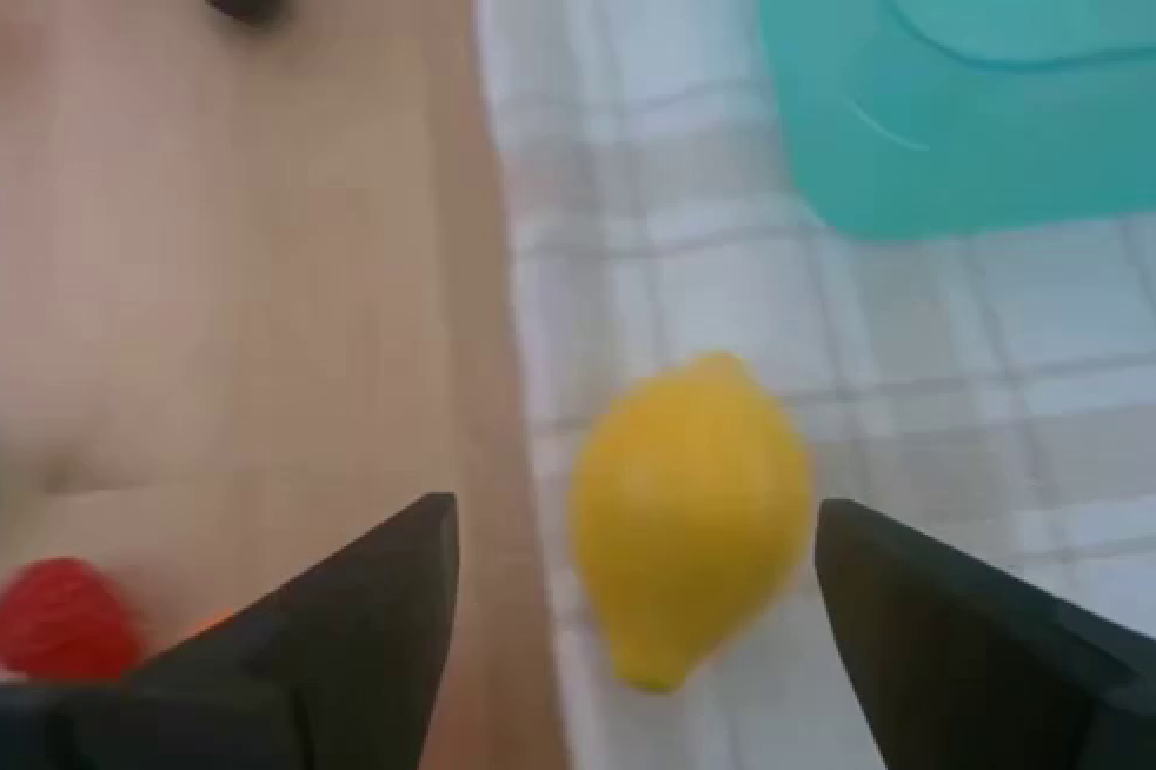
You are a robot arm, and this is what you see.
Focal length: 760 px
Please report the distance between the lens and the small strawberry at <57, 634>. 144 mm
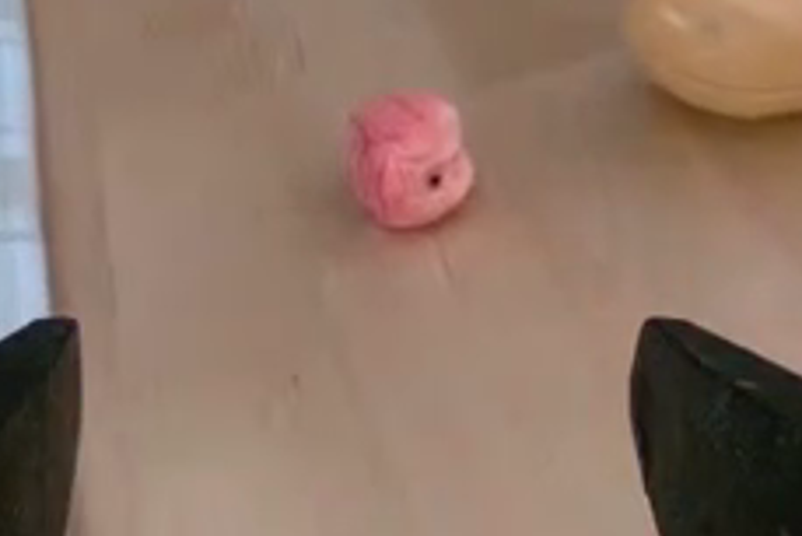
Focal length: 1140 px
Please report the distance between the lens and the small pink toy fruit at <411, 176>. 246 mm
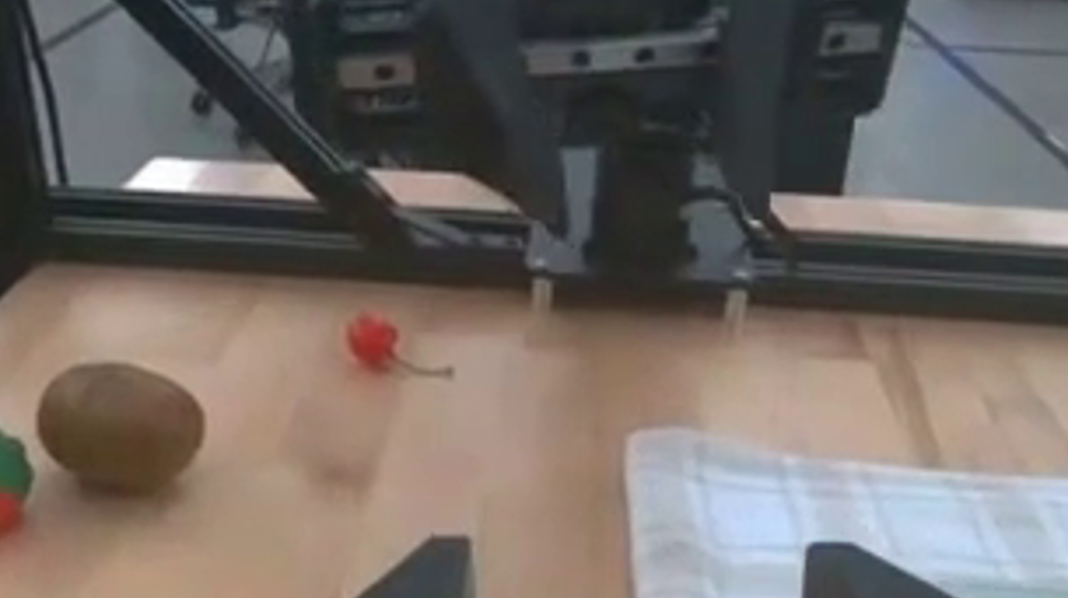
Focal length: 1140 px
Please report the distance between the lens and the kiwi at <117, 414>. 442 mm
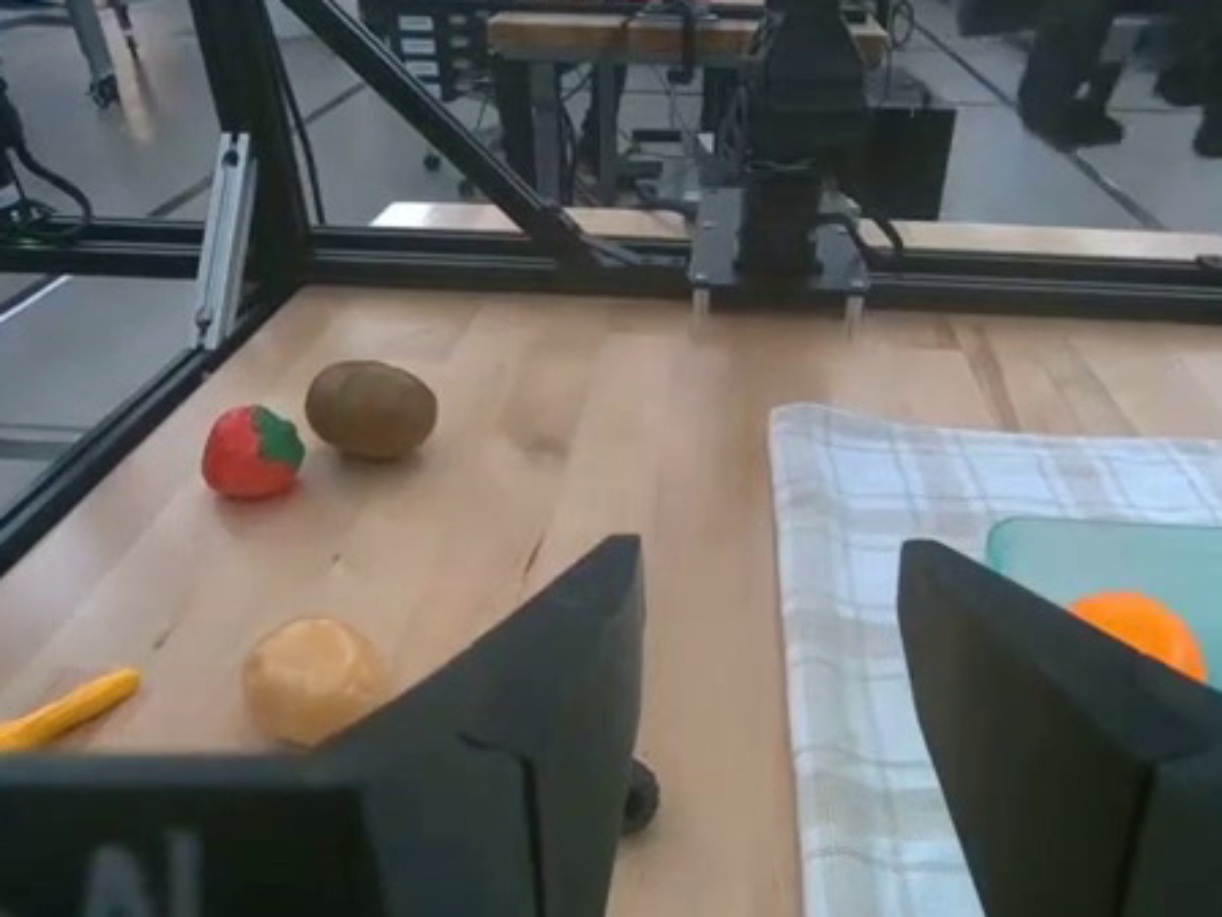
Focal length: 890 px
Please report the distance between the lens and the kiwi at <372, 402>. 438 mm
